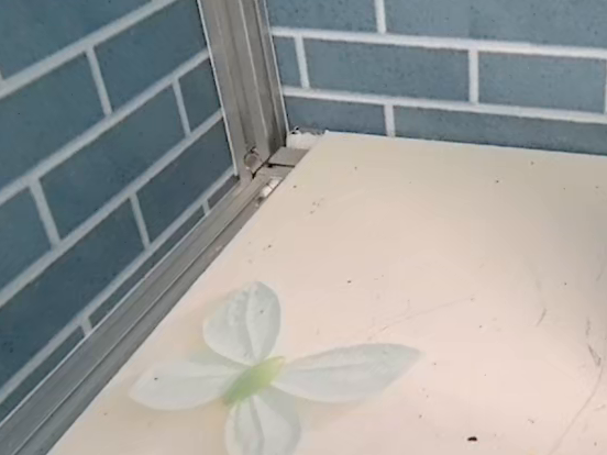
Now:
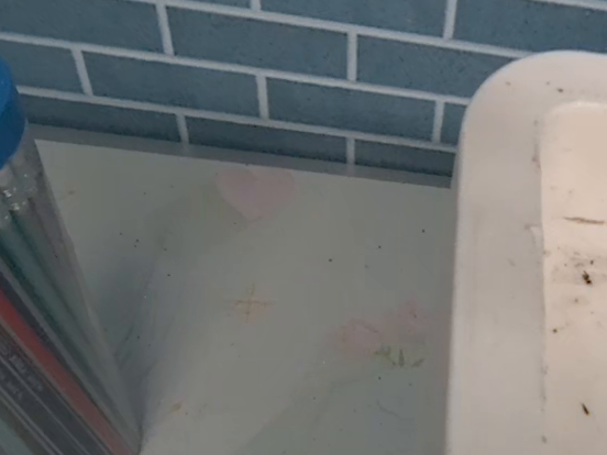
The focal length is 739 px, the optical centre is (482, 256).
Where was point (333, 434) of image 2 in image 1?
out of view
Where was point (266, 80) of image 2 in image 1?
out of view
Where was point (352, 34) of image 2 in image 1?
out of view
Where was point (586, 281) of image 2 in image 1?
out of view
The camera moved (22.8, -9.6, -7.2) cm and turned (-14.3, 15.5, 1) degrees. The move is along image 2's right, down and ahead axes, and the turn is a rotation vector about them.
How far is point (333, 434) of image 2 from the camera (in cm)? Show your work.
Match in image 1: out of view, so can't triangulate
Estimated depth ≈ 39.3 cm
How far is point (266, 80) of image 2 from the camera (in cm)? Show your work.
Match in image 1: out of view, so can't triangulate
Estimated depth ≈ 50.1 cm
